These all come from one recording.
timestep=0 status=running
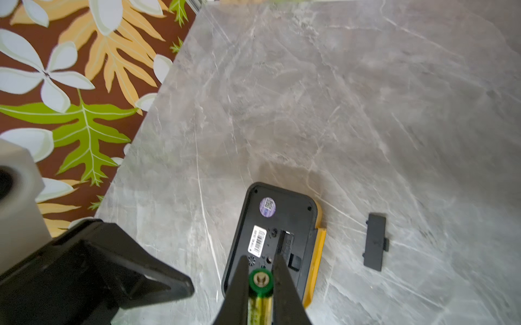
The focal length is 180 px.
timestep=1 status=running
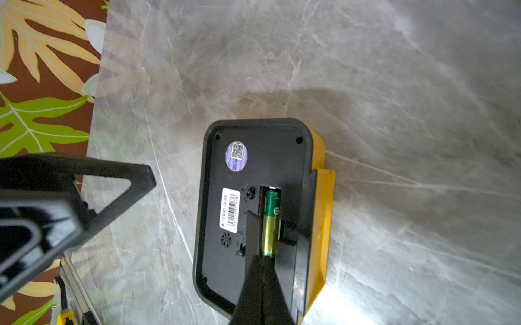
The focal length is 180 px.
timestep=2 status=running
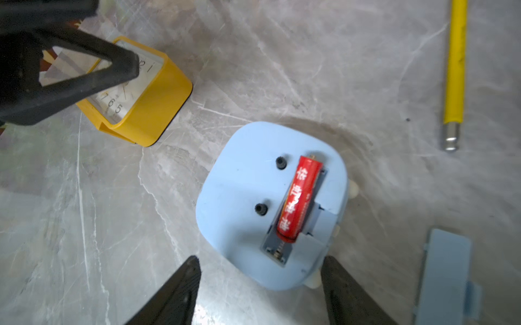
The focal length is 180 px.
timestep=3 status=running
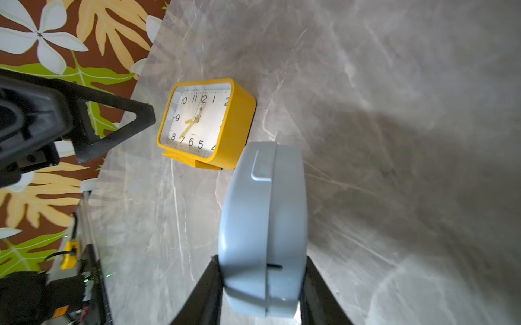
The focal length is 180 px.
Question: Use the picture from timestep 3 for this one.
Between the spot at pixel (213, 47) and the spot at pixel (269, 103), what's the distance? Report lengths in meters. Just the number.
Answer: 0.182

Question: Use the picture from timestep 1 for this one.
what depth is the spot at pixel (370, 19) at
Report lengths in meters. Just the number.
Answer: 0.136

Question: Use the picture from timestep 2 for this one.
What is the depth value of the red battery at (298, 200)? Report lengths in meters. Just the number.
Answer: 0.102

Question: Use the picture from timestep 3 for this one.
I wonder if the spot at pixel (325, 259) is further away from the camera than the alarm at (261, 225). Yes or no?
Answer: Yes.

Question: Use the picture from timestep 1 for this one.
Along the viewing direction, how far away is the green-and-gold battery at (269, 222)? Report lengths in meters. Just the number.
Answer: 0.128

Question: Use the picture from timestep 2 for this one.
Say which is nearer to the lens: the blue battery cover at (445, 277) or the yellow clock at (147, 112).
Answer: blue battery cover

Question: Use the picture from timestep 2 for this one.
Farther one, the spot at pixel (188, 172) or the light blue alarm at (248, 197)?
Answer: spot at pixel (188, 172)

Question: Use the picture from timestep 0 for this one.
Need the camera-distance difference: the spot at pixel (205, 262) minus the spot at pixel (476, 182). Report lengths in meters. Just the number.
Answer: 0.120

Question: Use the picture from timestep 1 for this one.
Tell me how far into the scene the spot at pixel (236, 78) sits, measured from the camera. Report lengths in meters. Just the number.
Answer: 0.200

